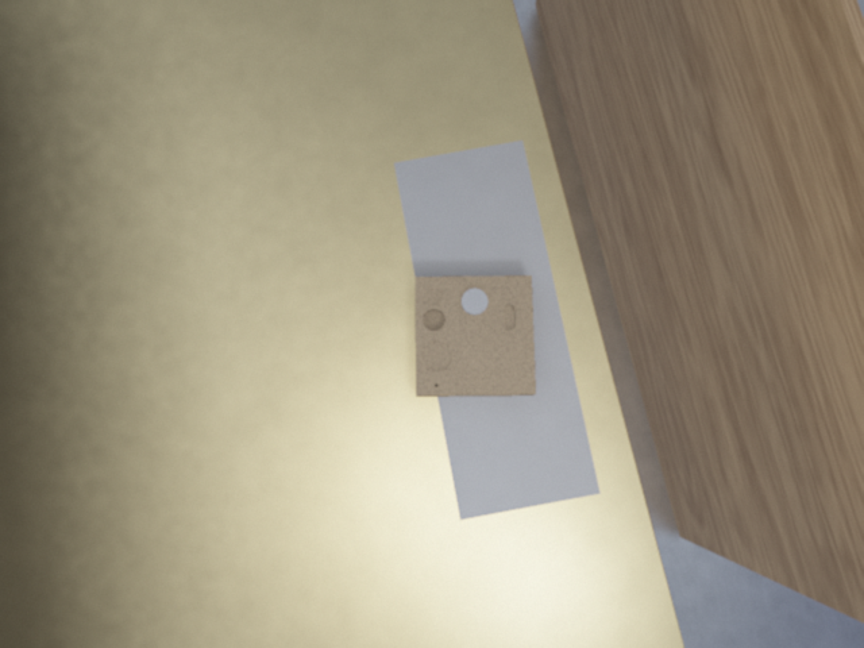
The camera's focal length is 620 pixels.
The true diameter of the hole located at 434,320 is 3.8 centimeters.
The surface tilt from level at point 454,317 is 0°.
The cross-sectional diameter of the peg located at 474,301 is 4.5 centimeters.
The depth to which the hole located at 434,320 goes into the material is 1.6 centimeters.
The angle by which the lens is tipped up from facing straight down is 9°.
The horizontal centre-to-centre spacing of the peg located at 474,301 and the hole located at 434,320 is 7.6 centimeters.
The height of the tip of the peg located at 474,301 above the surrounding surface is 0.7 centimeters.
